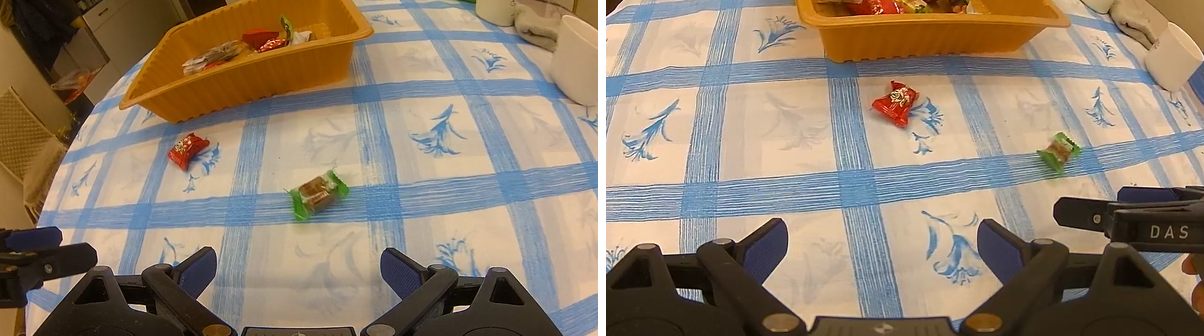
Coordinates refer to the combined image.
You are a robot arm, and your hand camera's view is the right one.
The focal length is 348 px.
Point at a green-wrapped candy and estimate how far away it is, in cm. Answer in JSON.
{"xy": [1058, 152], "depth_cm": 27.5}
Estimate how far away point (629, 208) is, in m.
0.20
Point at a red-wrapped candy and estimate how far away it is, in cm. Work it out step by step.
Location: (895, 103)
Endpoints: (886, 118), (909, 87)
Size in the image = sqrt((909 - 886)**2 + (118 - 87)**2) = 39 px
Physical size ~ 3.2 cm
Depth = focal length * physical size / size in the image = 348 * 3.2 / 39 = 28.6 cm
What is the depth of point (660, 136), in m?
0.24
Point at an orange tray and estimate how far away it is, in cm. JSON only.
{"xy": [938, 40], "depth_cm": 31.1}
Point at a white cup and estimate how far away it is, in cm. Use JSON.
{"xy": [1172, 56], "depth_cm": 37.2}
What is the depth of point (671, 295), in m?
0.06
